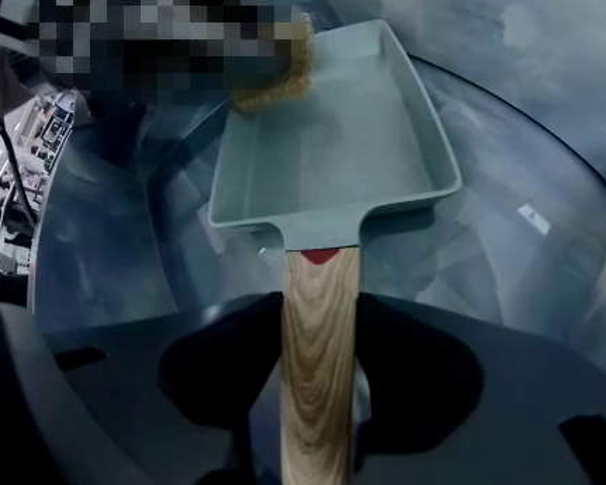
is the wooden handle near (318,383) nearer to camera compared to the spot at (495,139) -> yes
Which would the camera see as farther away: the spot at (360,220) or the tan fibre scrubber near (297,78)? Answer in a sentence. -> For the spot at (360,220) versus the tan fibre scrubber near (297,78), the deeper object is the tan fibre scrubber near (297,78).
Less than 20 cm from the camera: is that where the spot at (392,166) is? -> yes
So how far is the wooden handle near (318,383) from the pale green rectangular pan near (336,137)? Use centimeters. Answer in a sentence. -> Going straight from the wooden handle near (318,383) to the pale green rectangular pan near (336,137) covers 16.8 cm.
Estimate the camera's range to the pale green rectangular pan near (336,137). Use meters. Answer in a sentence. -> In this image, the depth of the pale green rectangular pan near (336,137) is roughly 0.161 m.
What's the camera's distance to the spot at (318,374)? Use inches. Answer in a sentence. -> The camera is separated from the spot at (318,374) by 3.6 in.
